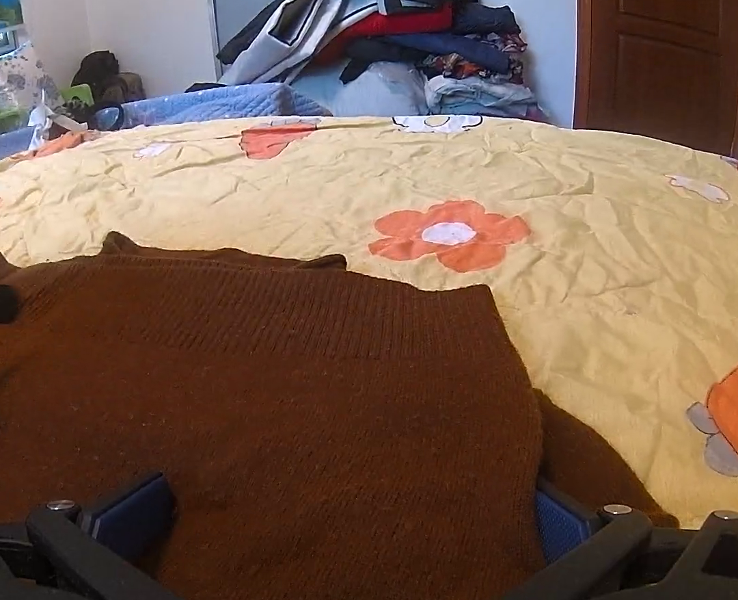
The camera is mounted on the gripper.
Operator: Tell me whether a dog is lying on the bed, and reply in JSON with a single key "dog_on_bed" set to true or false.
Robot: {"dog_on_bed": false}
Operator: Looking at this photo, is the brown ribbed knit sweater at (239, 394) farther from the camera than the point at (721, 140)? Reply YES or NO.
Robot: NO
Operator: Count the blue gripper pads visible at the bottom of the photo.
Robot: Two blue pads
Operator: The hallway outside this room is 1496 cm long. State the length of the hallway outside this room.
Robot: The hallway is 1496 cm long.
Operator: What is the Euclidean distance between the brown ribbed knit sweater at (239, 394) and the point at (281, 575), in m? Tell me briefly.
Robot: I'd say 0.085 m.
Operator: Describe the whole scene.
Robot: A brown knitted garment with a ribbed edge lies on a bed covered by a yellow sheet with a flower print, with blue-padded gripper jaws at the bottom of the view. Behind the bed is a pile of clothes and folded fabrics against a pale wall. A brown wooden door stands at the right, and assorted items sit in the far left corner.
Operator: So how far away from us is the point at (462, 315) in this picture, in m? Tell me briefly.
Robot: Depth: 0.216 m.
